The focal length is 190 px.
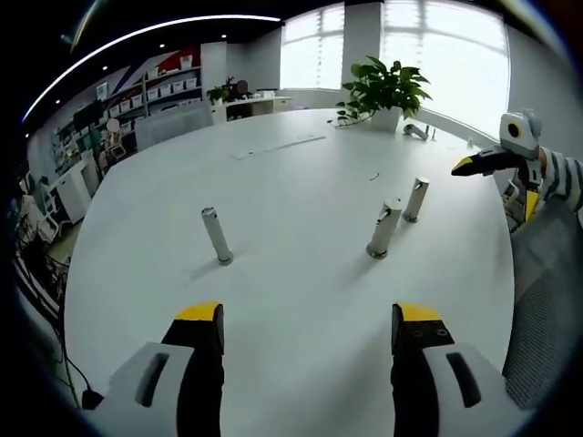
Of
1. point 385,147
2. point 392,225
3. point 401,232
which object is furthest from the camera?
point 385,147

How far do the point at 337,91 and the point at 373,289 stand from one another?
3.247 meters

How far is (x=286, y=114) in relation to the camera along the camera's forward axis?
0.984m

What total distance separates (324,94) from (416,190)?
3.287 metres

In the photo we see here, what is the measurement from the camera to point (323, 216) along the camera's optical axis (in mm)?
252

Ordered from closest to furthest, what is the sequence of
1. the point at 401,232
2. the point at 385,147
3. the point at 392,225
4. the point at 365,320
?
1. the point at 365,320
2. the point at 392,225
3. the point at 401,232
4. the point at 385,147

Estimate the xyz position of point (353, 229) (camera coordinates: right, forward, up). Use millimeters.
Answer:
(61, 233, -9)

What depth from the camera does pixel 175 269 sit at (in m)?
0.174

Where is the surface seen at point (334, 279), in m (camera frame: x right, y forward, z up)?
(0.029, 0.177, -0.054)

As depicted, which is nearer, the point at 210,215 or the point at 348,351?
the point at 348,351

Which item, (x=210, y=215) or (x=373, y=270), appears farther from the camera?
(x=373, y=270)

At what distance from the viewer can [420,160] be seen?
18.59 inches

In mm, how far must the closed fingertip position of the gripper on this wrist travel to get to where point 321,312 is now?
41

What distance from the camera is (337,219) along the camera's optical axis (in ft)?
0.813

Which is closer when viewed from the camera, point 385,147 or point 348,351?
point 348,351

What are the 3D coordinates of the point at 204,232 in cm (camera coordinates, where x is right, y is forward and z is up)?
(-12.7, 22.2, -1.3)

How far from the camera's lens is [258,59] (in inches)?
132.02

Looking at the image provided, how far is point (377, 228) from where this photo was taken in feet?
0.597

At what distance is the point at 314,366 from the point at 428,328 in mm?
87

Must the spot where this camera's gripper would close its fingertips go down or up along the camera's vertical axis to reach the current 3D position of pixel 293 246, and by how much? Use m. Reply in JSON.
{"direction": "up", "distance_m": 0.032}

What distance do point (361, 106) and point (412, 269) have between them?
2.410 ft

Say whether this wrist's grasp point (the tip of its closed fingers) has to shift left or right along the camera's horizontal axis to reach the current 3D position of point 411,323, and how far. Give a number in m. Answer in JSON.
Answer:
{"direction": "right", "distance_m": 0.054}

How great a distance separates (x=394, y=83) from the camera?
602 millimetres

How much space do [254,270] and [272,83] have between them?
15.149 feet

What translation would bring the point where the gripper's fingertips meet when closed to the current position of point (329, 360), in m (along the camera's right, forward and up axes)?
(0.015, 0.001, -0.046)

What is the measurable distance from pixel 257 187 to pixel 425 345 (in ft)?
0.998

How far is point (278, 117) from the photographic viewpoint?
2.853ft
